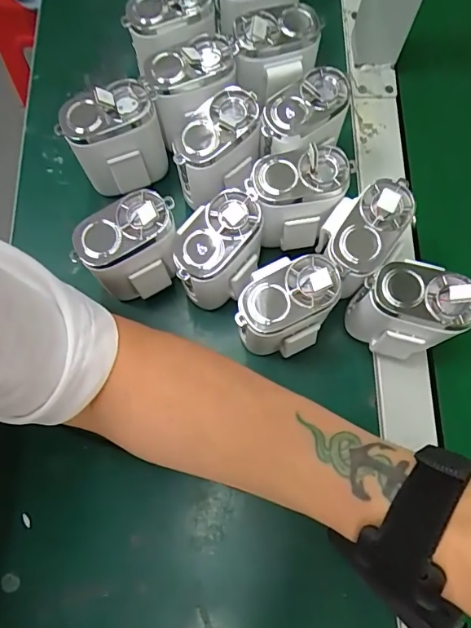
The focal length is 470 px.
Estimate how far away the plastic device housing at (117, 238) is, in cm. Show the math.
Endpoints: (129, 193), (129, 300)
Actual size ≈ 7.7 cm
Apparent size = 300 - 193 = 107 px
Depth = focal length × actual size / apparent size = 470 × 7.7 / 107 = 33.8 cm
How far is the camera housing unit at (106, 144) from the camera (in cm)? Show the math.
Endpoints: (94, 86), (130, 192)
Actual size ≈ 8.6 cm
Apparent size = √((130 - 94)² + (192 - 86)²) = 112 px
Depth = focal length × actual size / apparent size = 470 × 8.6 / 112 = 36.1 cm
